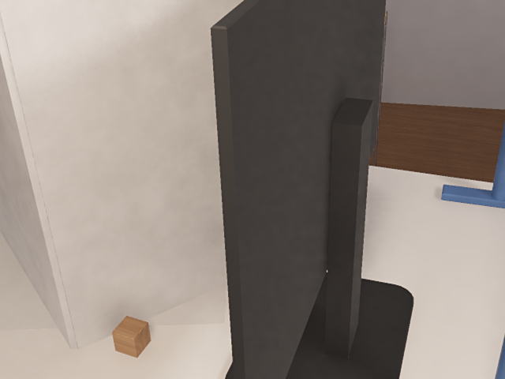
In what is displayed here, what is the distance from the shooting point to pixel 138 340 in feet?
2.33

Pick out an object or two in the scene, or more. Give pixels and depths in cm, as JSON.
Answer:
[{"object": "block", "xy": [131, 336], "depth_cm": 70.4}]

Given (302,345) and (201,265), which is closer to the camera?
(302,345)

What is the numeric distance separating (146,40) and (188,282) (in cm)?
29.8

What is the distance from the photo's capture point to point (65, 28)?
0.57 metres

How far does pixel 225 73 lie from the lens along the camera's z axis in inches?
12.17

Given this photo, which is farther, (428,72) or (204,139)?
(428,72)

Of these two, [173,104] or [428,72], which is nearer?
[173,104]

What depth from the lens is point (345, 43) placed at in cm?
57.0

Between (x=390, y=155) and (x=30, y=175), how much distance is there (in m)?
2.46

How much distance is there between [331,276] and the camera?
643 millimetres

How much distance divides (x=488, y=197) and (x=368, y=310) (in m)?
0.31

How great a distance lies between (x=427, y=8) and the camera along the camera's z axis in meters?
3.13

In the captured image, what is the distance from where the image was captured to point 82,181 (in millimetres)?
643

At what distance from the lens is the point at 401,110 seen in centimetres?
333.5

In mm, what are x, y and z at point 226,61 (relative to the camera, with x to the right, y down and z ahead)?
(-12, -59, 306)

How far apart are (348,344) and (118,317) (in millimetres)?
257

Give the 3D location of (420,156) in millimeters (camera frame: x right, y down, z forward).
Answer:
(744, -145, 2916)
